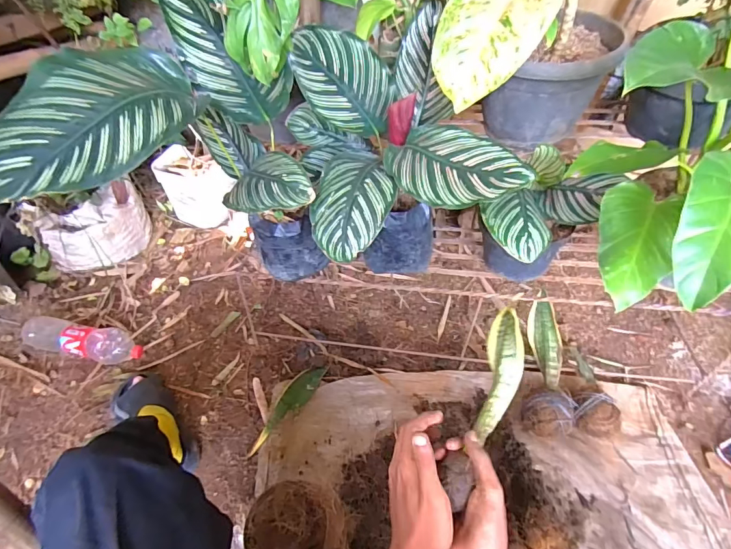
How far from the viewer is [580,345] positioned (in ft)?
3.588

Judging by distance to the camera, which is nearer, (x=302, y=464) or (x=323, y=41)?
(x=323, y=41)

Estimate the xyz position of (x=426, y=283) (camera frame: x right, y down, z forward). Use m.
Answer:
(0.179, 0.027, 1.252)

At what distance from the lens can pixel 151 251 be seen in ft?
4.446

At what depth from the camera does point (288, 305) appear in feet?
3.858

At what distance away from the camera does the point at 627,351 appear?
1074mm

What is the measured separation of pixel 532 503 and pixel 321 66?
81.6 centimetres

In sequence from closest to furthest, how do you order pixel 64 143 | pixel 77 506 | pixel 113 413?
pixel 77 506, pixel 64 143, pixel 113 413

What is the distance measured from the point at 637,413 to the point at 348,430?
2.081 feet

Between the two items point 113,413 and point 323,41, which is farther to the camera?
point 113,413

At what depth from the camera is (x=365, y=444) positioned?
864 millimetres

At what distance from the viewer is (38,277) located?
3.908ft

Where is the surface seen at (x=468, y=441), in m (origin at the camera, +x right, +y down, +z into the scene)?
(0.109, 0.179, 0.451)

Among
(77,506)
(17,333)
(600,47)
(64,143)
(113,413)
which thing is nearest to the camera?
(77,506)

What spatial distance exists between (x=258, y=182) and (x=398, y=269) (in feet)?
1.139

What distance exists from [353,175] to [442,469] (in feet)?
1.388

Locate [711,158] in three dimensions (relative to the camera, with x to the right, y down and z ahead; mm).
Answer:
(386, -131, 483)

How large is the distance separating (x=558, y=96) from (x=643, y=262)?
0.332 meters

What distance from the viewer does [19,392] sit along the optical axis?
95.2 cm

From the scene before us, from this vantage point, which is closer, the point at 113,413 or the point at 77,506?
the point at 77,506

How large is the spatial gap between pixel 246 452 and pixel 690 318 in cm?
115.9

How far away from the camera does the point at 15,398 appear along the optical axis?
936 millimetres

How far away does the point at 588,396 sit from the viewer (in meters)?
0.882
